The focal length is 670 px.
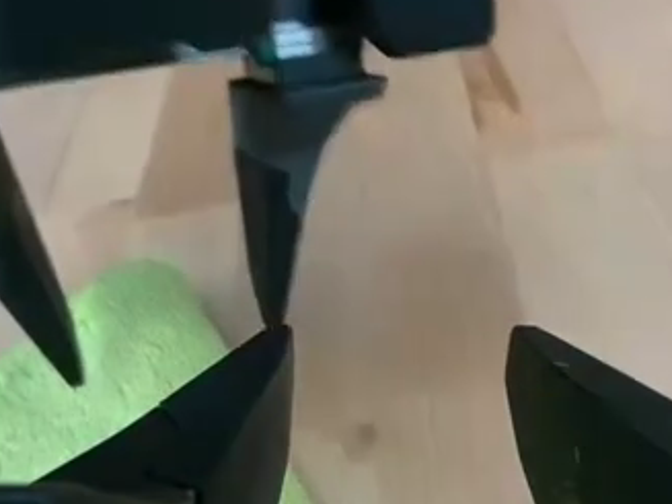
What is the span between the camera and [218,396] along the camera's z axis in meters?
0.08

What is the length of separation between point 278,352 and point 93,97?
0.972 feet

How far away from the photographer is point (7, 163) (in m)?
0.16

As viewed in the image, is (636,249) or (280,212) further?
(636,249)

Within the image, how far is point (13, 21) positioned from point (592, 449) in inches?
3.78

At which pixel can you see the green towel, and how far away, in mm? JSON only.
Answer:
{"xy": [33, 426], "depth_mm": 215}

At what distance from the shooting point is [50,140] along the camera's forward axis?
0.33m

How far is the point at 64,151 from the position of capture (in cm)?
32.2

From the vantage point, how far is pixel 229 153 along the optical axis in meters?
0.29

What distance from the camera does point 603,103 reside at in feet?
0.84

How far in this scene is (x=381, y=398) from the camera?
19.9cm

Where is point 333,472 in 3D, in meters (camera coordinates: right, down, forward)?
(-0.001, 0.062, 0.188)

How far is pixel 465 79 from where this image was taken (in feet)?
0.94

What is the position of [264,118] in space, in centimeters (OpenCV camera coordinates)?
(-1.9, -3.5, 17.5)

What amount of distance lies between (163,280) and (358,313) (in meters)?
0.07

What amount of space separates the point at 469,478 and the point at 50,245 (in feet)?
0.64

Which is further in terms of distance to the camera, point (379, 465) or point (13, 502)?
point (379, 465)

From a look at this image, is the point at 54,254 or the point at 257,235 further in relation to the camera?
the point at 54,254
